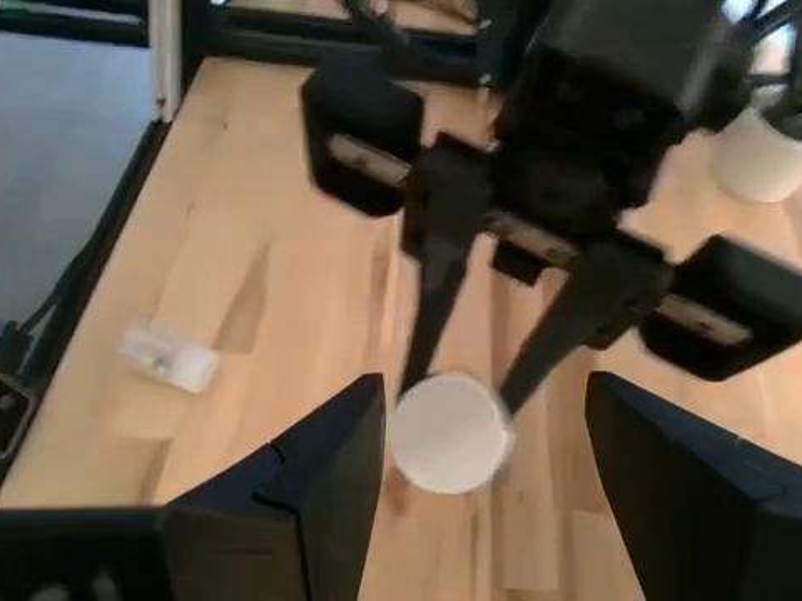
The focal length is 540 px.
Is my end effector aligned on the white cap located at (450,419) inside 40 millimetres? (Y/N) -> Y.
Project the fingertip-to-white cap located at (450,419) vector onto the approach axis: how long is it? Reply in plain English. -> It's 14 millimetres.
